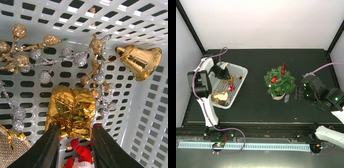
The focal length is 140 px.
**Question:** distance left right from fingers to the white basket at [160, 112] (inches)? Use a full sentence.
**Answer:** The lateral move that lines the hand up with the white basket at [160, 112] is 3.6 in right.

**Question:** sideways and vertical correction to aim the gripper at the glitter sprigs at [19, 32] (inches)? Use a full sentence.
**Answer:** To line the gripper up with the glitter sprigs at [19, 32], it should move 1.5 in left and 2.5 in up.

**Question:** Determine how far the end effector tips are from the gold parcel at [71, 109]. Use inches. Use a full sentence.
**Answer:** Measured at the fingertips, my distance to the gold parcel at [71, 109] is 0.7 in.

**Question:** Let me know the depth of the white basket at [160, 112]. Use inches. Use a full sentence.
**Answer:** Seen from the camera, the white basket at [160, 112] lies at a depth of 5.9 in.

